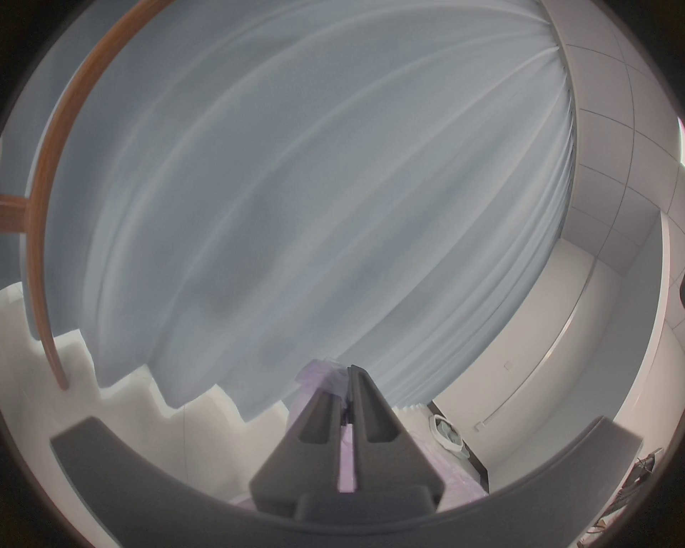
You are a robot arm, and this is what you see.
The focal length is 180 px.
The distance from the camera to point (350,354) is 19.6 in.
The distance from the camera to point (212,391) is 15.0 in.
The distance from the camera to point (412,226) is 13.1 in.
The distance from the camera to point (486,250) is 18.1 in.
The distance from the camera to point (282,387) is 14.9 in.
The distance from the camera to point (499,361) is 57.4 in.
